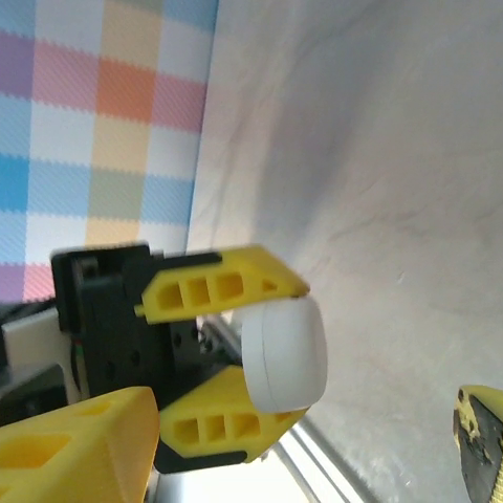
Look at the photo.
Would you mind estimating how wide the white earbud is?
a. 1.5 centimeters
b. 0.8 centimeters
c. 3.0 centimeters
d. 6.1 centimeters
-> c
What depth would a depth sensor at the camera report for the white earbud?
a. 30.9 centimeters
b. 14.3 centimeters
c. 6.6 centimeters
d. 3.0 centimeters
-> b
